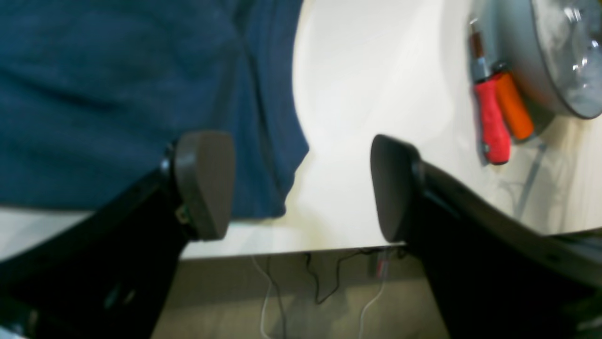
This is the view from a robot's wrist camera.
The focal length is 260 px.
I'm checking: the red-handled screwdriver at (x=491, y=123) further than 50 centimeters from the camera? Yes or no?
No
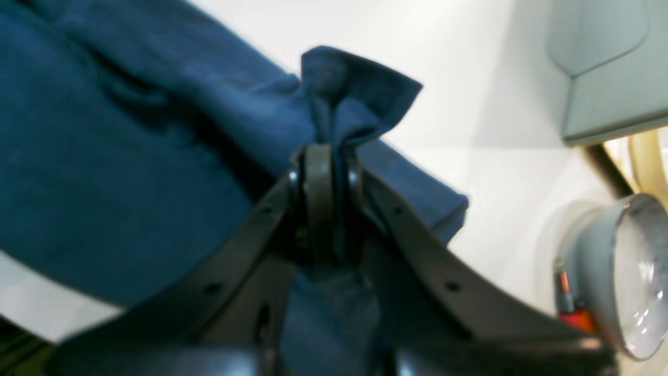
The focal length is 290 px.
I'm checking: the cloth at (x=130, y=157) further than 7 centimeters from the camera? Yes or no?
Yes
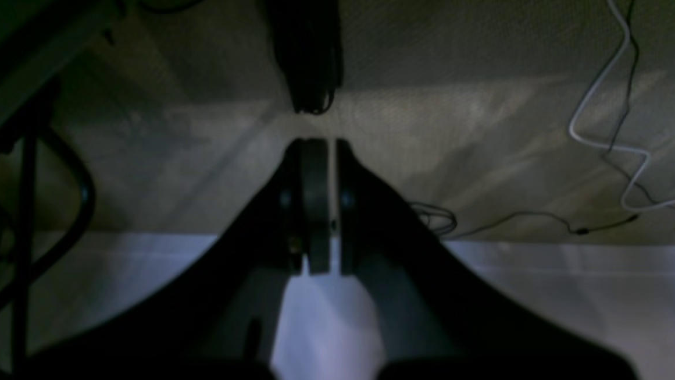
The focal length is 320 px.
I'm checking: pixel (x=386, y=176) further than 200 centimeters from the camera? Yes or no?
No
